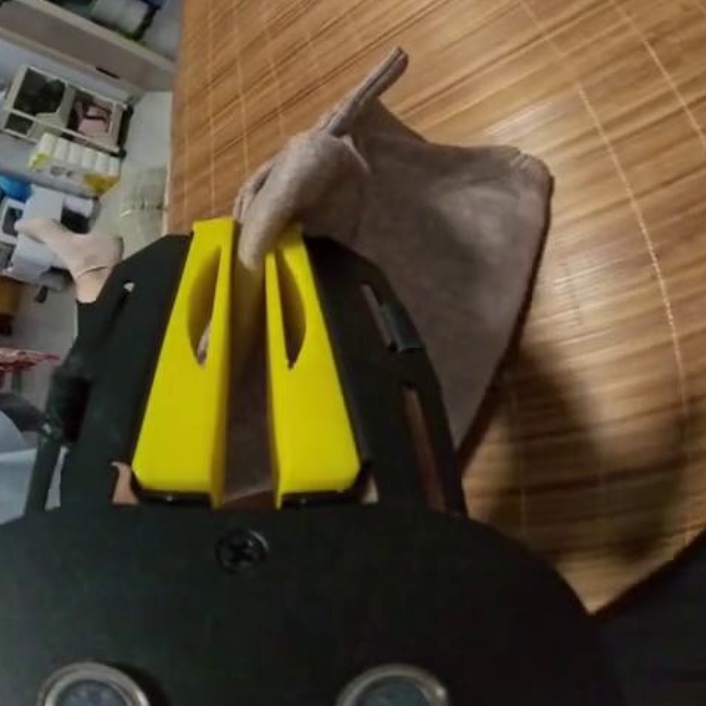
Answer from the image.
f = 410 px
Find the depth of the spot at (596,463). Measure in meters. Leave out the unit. 0.307
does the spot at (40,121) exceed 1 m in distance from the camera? Yep.
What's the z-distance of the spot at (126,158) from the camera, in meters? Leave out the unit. 2.316
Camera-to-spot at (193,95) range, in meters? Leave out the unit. 0.645
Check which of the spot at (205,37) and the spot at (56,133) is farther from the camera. spot at (56,133)
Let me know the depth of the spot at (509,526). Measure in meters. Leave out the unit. 0.343
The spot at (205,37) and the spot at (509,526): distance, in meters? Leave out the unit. 0.962
